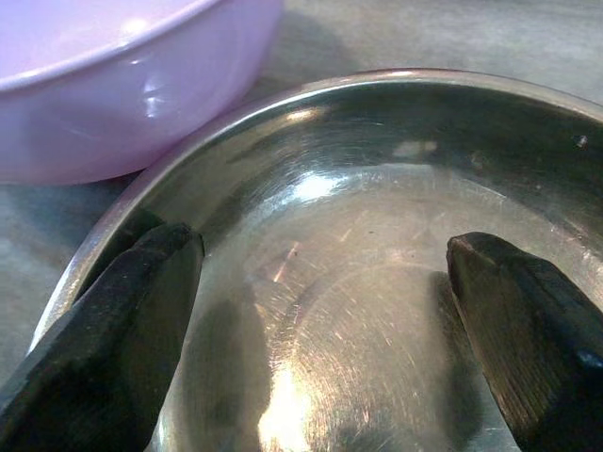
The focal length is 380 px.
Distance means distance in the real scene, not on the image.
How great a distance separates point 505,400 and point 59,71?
0.110m

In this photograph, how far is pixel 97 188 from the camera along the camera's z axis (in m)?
0.136

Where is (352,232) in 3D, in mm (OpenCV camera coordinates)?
(16, 4, 119)

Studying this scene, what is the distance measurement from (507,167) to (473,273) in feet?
0.158

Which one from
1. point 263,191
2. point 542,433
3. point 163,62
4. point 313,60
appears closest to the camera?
point 542,433

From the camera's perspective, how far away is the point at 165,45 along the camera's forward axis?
9.0 centimetres

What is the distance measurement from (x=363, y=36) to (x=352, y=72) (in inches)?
0.99

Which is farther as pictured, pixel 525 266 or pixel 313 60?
pixel 313 60

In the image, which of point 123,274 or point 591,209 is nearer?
point 123,274

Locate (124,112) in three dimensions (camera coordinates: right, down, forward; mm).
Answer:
(-46, -28, 100)

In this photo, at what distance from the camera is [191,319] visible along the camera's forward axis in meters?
0.107

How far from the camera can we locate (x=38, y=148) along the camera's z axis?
9.6cm

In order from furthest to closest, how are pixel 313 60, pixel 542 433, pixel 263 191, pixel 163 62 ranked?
pixel 313 60 → pixel 263 191 → pixel 163 62 → pixel 542 433

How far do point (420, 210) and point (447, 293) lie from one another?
0.027 m

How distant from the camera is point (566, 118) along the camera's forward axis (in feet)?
0.343

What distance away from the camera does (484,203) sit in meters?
0.120

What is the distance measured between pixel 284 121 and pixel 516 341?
0.079 m

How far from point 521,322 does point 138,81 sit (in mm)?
98

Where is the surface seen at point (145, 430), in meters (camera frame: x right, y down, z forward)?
(-0.027, 0.037, 0.068)

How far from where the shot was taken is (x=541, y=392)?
0.063 meters

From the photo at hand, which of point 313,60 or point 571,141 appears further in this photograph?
point 313,60

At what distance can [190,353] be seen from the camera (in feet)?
0.334

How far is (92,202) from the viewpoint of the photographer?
133 millimetres
